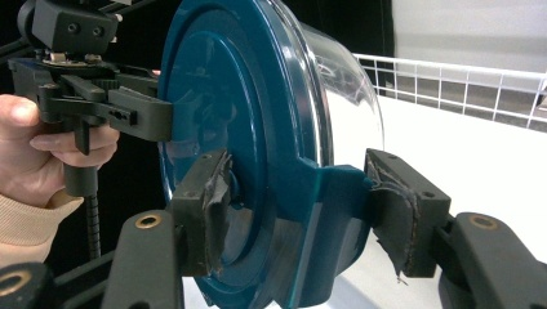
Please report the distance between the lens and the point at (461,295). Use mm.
60 mm
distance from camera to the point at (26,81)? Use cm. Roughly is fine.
17 cm
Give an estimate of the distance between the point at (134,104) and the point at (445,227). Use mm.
161 mm
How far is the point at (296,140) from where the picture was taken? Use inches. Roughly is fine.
3 in
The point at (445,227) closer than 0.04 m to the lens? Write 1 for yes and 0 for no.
0
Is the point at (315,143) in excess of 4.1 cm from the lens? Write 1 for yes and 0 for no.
1
